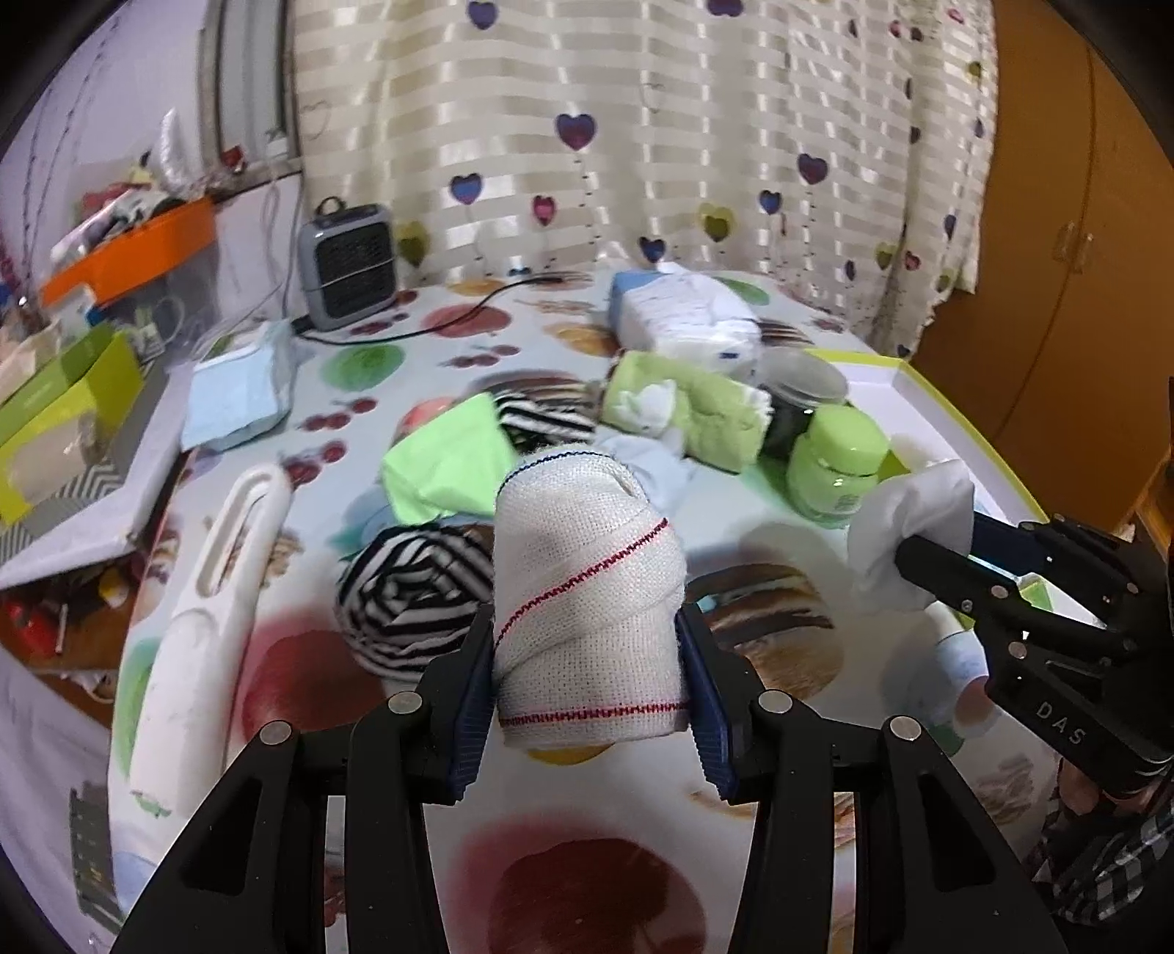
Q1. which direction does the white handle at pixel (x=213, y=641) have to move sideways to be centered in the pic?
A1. right

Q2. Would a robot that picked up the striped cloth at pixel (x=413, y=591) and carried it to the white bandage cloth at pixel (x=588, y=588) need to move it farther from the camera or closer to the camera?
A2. closer

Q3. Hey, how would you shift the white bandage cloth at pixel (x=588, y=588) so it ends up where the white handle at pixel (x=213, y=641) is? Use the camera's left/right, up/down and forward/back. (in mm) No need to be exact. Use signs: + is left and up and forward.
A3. [+174, -47, +55]

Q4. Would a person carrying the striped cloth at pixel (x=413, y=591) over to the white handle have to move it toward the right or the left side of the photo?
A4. left

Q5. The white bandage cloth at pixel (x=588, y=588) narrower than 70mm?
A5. Yes

